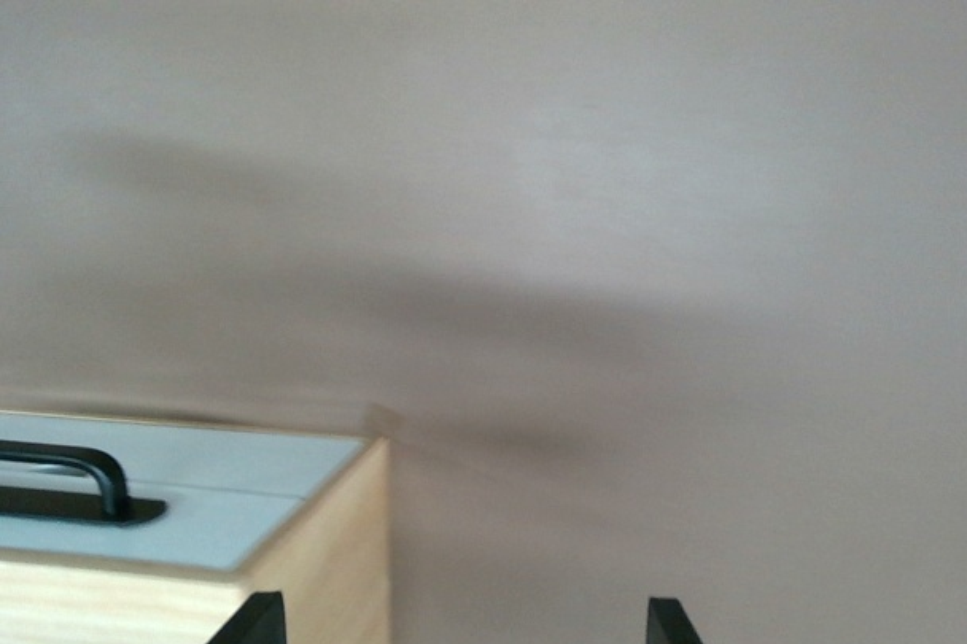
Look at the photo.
### What distance along the pointing axis separates the jaws from the handle at (93, 461)? Reply in plain English.
Along where the gripper points, the separation between its tips and the handle at (93, 461) is 0.145 m.

### What side-to-side motion aligns the claw with the handle at (93, 461)? Reply in plain English.
Measured left/right from the fingertips, the handle at (93, 461) sits 0.198 m to the left.

### Is the handle at (93, 461) higher or lower than the gripper's aim point in the wrist camera, and by what distance? Reply in plain English.
The tool-frame vertical offset from the gripper line to the handle at (93, 461) comes out to 0.004 m up.

